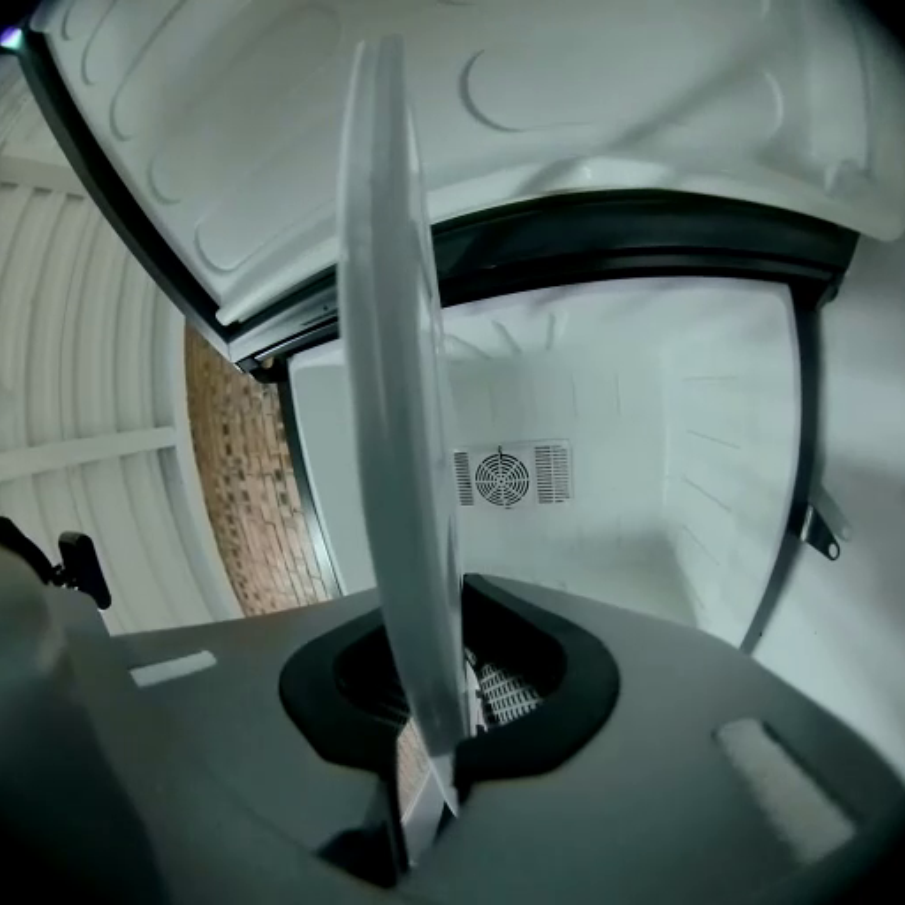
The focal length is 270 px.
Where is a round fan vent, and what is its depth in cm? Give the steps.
Location: (502, 476)
Endpoints: (483, 498), (521, 460)
Apparent size = √((521 - 483)² + (498 - 460)²) = 54 px
Physical size ≈ 8.3 cm
Depth = focal length × physical size / apparent size = 270 × 8.3 / 54 = 41.5 cm
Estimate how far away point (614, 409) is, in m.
0.34
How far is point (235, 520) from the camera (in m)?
0.93
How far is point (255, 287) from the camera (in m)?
0.13
